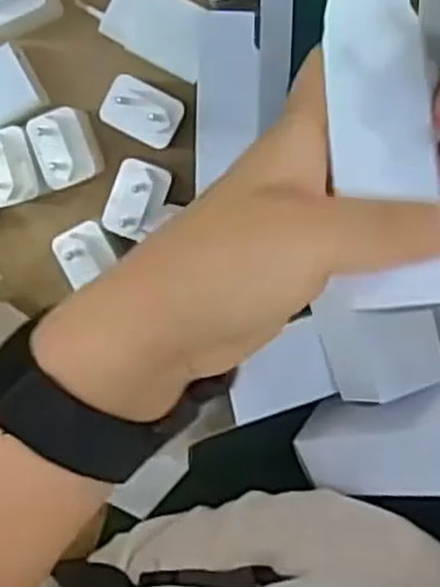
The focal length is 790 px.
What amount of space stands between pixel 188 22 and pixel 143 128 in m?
0.07

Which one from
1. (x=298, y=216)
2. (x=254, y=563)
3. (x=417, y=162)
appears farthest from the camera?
(x=254, y=563)

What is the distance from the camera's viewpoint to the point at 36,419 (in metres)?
0.24

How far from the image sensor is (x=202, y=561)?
0.37m

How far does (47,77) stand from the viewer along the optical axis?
439mm

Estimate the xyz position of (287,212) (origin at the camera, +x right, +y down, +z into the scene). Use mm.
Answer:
(18, -22, 214)

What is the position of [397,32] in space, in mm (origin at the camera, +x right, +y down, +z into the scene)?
(50, -74, 221)

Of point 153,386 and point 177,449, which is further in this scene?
point 177,449

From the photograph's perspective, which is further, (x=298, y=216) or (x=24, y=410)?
(x=24, y=410)

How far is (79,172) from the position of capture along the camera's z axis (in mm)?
398

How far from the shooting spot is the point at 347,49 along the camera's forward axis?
21.7cm

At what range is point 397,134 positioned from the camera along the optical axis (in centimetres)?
23.1

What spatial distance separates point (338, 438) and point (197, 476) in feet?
0.25

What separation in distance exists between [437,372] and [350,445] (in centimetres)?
5.8

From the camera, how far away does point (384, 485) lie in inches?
16.44

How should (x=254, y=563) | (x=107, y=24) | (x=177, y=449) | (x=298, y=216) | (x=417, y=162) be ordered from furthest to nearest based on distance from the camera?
(x=177, y=449), (x=107, y=24), (x=254, y=563), (x=417, y=162), (x=298, y=216)

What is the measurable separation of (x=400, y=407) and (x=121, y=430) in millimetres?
198

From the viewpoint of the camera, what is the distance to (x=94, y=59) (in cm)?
43.9

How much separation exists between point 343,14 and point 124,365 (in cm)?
11.8

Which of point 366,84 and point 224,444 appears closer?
point 366,84

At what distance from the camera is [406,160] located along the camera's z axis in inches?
9.22

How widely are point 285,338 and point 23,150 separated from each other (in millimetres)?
168

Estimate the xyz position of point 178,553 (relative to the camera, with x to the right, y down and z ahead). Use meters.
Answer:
(-0.020, 0.115, 0.380)
